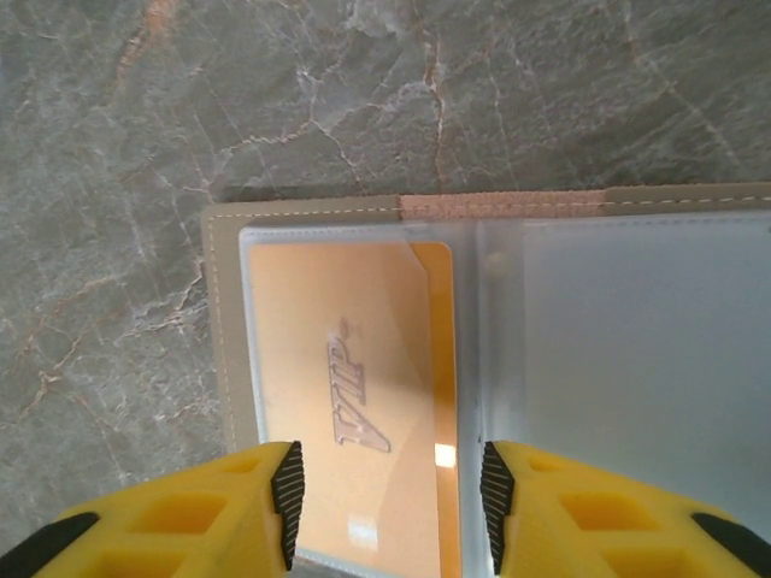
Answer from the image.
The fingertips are 27 mm off the work surface.
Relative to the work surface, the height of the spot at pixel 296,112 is 0 mm.
